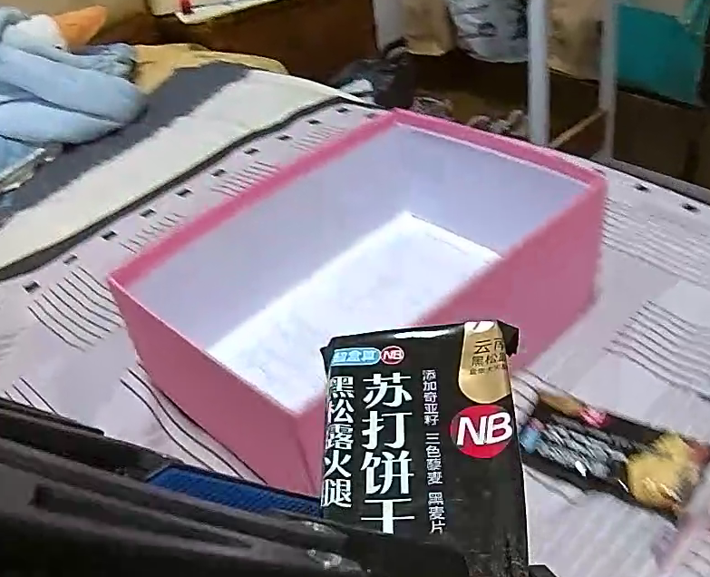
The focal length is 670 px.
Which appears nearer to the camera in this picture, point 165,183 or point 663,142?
point 165,183

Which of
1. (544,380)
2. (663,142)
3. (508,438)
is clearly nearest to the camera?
(508,438)

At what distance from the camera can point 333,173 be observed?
1.786ft

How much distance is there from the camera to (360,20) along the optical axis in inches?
56.54

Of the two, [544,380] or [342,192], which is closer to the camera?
[544,380]

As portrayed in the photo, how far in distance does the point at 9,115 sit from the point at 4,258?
0.975ft

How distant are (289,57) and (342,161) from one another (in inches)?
35.22

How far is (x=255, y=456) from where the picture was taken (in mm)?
382

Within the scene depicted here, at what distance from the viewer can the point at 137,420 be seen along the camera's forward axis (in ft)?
1.544

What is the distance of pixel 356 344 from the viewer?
17.7 cm

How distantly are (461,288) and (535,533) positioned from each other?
0.142m

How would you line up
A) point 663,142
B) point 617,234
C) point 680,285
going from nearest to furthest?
point 680,285, point 617,234, point 663,142

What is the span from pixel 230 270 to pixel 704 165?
1.432 m

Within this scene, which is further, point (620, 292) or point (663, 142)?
point (663, 142)

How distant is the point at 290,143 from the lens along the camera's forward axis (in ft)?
2.768

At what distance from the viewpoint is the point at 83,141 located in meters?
0.967

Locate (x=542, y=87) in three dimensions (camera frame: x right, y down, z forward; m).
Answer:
(0.319, -0.367, 1.134)

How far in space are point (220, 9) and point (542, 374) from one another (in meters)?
1.065

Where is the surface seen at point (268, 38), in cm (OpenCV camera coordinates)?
(-17.7, -50.7, 129.1)

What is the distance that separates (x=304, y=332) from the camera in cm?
52.0

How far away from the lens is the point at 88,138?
3.171 feet

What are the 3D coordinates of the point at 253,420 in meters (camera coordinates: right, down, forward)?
(-0.054, 0.068, 0.349)

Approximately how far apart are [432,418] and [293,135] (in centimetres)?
74.7
